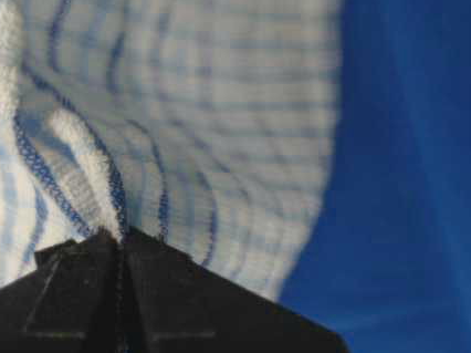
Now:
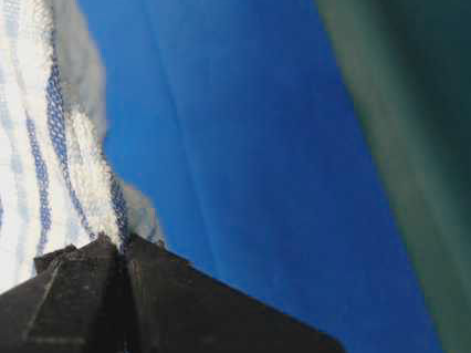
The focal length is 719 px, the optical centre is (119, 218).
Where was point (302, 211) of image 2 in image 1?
out of view
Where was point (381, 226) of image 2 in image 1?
out of view
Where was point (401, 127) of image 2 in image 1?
out of view
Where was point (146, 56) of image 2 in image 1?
out of view
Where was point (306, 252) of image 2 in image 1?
out of view
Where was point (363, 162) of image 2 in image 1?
out of view
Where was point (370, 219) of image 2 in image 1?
out of view
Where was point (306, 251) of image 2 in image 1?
out of view
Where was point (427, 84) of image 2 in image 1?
out of view
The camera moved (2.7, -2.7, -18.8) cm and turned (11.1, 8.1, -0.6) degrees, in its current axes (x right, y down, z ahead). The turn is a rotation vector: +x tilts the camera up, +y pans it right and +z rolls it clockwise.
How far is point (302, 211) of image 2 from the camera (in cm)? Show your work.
Same point in image 1: out of view, so can't triangulate
Estimated depth ≈ 51.7 cm
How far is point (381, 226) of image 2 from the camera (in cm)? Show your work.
Same point in image 1: out of view, so can't triangulate
Estimated depth ≈ 52.2 cm
